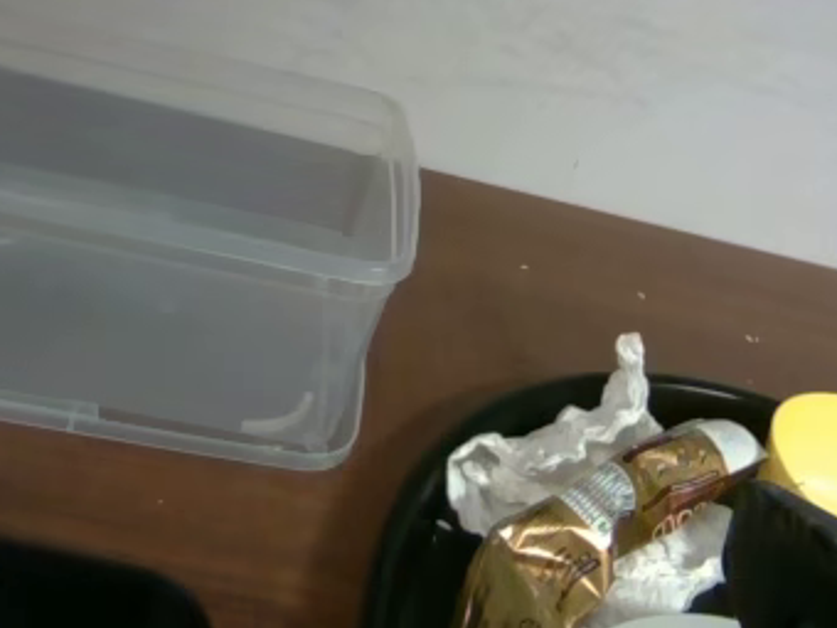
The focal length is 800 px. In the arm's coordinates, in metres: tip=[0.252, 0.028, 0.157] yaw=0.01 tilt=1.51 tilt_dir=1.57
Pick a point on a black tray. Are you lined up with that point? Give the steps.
Black tray: pixel (55, 616)
Spot straight below the gripper: below the picture
Gap right in the picture ~ -0.053 m
Gap up in the picture ~ 0.081 m
Picture right, in the arm's axes = (cos(yaw), sin(yaw)) = (cos(0.01), sin(0.01)) = (1.000, 0.010)
Picture up, in the arm's axes = (-sin(yaw), cos(yaw)) = (-0.010, 1.000)
Move = gap right * picture right + gap up * picture up = -0.053 * (1.000, 0.010) + 0.081 * (-0.010, 1.000) = (-0.054, 0.080) m
Target = tip + move = (0.252, 0.028) + (-0.054, 0.080) = (0.198, 0.108) m
Length of the move = sqrt((-0.054)**2 + 0.080**2) = 0.097 m
Lined up (within 0.02 m)? 0.097 >= 0.02, so no
